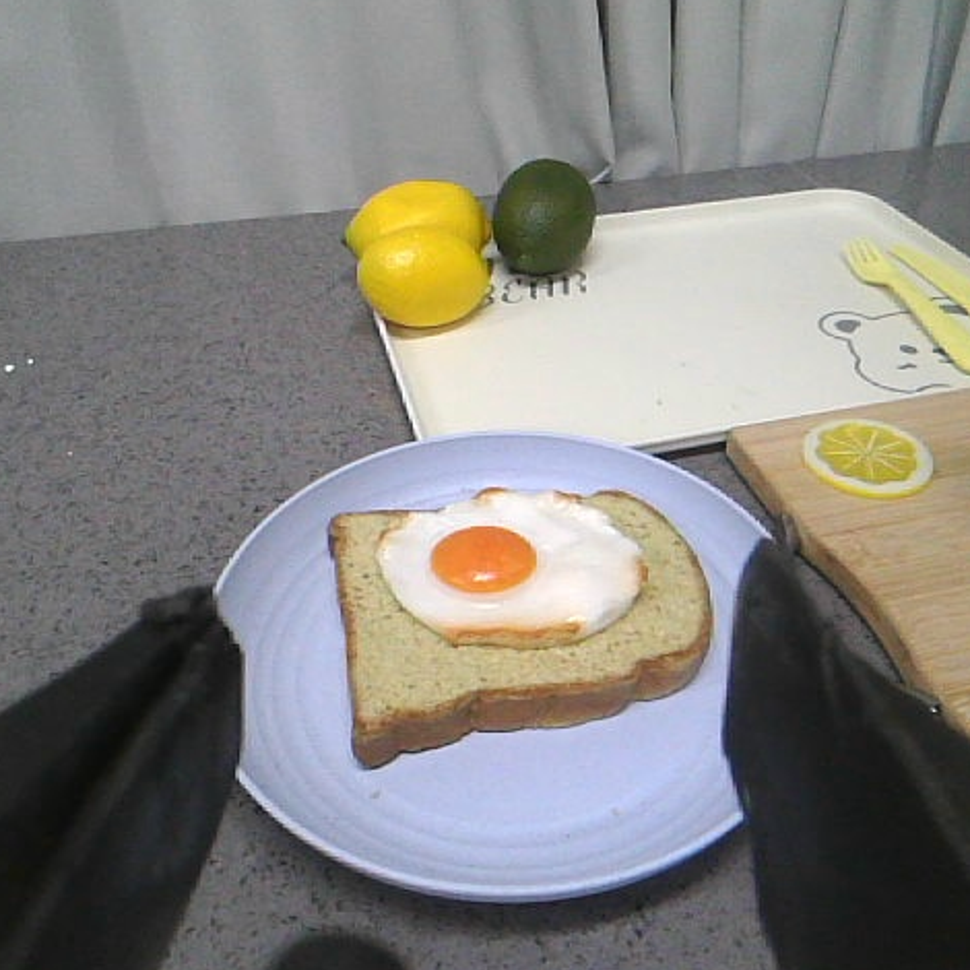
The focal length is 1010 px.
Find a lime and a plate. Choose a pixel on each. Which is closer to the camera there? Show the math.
Lime: pixel (547, 201), depth ≈ 62.6 cm
Plate: pixel (583, 810), depth ≈ 33.7 cm
Comparison: 33.7 < 62.6
Closer: plate
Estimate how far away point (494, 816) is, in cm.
33.4
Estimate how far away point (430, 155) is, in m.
0.765
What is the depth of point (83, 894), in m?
0.078
